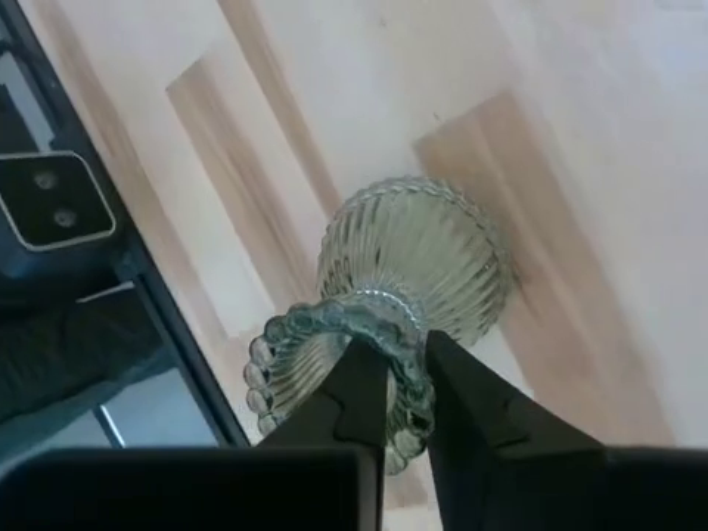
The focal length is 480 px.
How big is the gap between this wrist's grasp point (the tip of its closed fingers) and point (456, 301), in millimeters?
33

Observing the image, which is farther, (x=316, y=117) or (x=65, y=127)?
(x=65, y=127)

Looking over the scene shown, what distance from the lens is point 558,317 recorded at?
0.529 ft

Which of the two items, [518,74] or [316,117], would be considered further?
[316,117]

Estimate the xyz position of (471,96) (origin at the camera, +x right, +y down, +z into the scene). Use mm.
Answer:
(38, -55, 156)

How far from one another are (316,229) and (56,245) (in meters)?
0.109

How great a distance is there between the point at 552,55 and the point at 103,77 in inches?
7.46

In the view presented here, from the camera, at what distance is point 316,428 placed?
0.062 meters

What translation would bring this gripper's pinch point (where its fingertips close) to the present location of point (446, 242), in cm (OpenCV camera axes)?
(1.6, -2.6, 3.4)

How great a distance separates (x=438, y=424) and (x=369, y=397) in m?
0.016

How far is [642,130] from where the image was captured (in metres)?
0.138

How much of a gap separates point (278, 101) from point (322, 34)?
0.029 meters

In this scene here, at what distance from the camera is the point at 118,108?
0.218 metres

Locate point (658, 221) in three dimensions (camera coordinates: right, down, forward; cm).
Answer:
(9.1, -1.3, 14.2)

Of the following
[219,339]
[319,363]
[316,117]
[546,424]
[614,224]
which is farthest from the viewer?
[219,339]

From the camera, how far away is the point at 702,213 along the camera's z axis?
137 millimetres

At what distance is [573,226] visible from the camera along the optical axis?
0.500 feet

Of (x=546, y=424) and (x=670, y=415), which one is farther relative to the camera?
(x=670, y=415)

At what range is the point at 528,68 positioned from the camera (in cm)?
14.7

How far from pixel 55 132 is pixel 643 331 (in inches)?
10.19

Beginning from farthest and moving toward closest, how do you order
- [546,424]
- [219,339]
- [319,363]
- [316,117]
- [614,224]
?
[219,339] > [316,117] > [614,224] > [319,363] > [546,424]

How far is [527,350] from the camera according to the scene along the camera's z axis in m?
0.168

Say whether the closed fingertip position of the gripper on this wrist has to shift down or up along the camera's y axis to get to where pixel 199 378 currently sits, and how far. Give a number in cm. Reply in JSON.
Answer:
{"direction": "down", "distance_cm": 3.7}

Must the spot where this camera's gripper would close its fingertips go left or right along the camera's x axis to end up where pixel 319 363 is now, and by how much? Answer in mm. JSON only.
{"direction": "left", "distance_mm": 19}

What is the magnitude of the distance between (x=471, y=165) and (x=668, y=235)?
63mm

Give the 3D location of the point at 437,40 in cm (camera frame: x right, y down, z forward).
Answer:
(2.7, -7.3, 15.6)

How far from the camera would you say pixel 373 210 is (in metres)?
0.146
